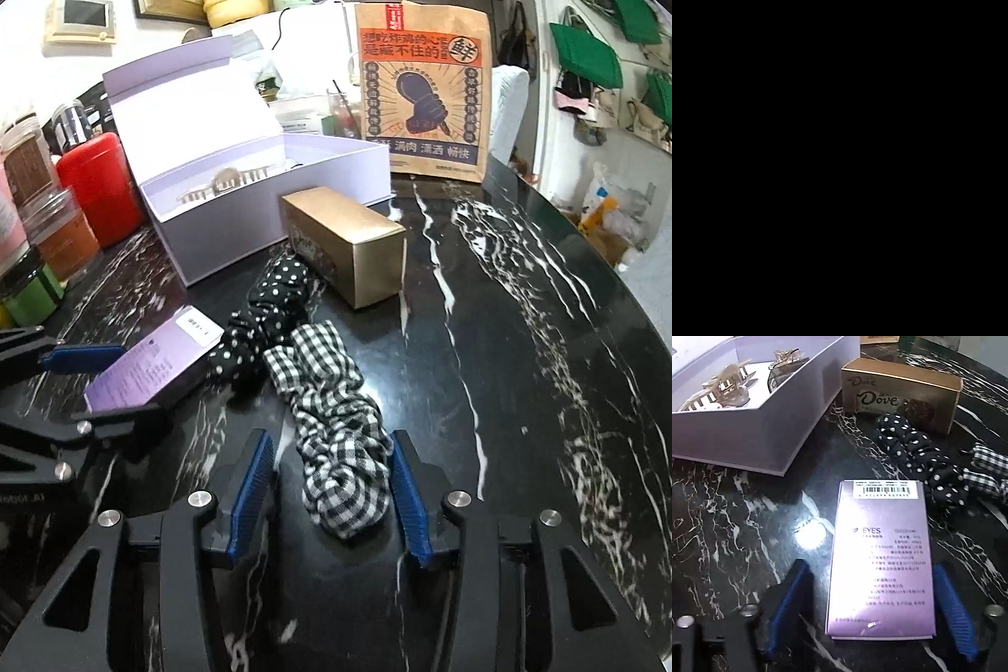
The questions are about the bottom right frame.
Query: I'm curious how wide the flat purple box at column 880, row 561 is.
Result: 4.9 cm
Query: What distance is the black marble table at column 718, row 520 from the camera at?
Result: 14.2 cm
Query: How far apart, point to point, are the gold Dove box at column 901, row 396 and the black marble table at column 718, row 520?
Result: 17.0 cm
Query: In this image, which is closer: the gold Dove box at column 901, row 396 or the flat purple box at column 880, row 561?
Result: the flat purple box
